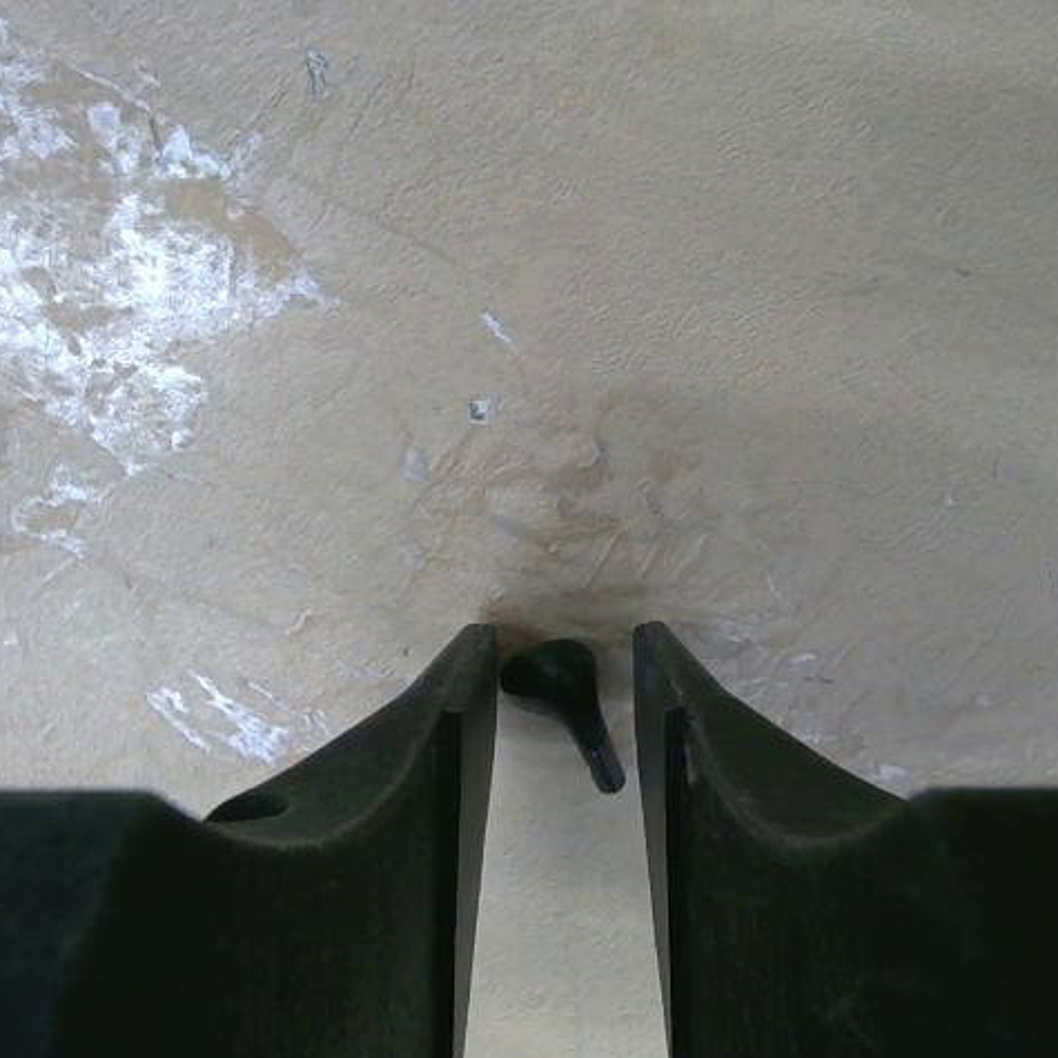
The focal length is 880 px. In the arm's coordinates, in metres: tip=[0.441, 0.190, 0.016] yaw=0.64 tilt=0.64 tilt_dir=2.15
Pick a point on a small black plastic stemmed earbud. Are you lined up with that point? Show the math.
Small black plastic stemmed earbud: pixel (549, 678)
Going straight down, the gripper lands at: (564, 631)
Gap right in the image ~ -0.002 m
Gap up in the image ~ -0.008 m
Image right, in the arm's axes = (cos(yaw), sin(yaw)) = (cos(0.64), sin(0.64)) = (0.802, 0.597)
Image up, in the arm's axes = (-sin(yaw), cos(yaw)) = (-0.597, 0.802)
Move = gap right * image right + gap up * image up = -0.002 * (0.802, 0.597) + (-0.008) * (-0.597, 0.802) = (0.003, -0.008) m
Goal = tip + move = (0.441, 0.190) + (0.003, -0.008) = (0.444, 0.182) m
Distance to move = sqrt(0.003**2 + (-0.008)**2) = 0.009 m
Lined up (within 0.02 m)? 0.009 < 0.02, so yes
